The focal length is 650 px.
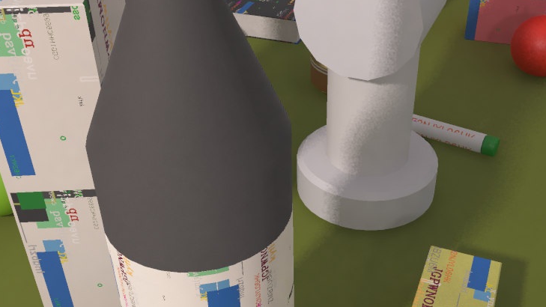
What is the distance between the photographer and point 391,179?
0.463m

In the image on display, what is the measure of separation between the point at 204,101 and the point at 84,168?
146 mm

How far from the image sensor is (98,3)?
30.7 centimetres

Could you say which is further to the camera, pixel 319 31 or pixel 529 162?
pixel 529 162

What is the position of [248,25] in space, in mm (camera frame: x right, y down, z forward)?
(-28, -147, 744)

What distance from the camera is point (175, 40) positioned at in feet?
0.664

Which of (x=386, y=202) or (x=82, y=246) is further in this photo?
(x=386, y=202)

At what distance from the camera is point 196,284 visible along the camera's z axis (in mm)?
236

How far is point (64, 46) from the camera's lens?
11.52 inches

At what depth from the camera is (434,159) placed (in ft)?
1.587

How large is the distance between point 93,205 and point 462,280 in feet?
0.693

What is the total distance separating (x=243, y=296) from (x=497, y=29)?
1.861ft

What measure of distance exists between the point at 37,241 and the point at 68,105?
0.091 m

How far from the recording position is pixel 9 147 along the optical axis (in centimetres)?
32.2

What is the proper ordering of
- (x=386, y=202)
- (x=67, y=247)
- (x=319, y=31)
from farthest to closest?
1. (x=386, y=202)
2. (x=319, y=31)
3. (x=67, y=247)

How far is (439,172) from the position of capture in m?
0.526

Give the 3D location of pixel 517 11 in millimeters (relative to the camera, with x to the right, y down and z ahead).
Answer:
(265, -154, 694)
